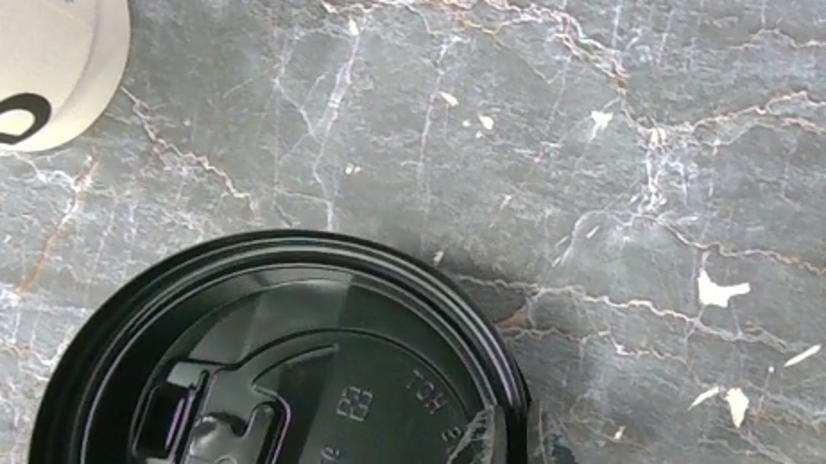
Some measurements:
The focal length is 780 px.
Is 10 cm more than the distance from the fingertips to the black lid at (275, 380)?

Yes

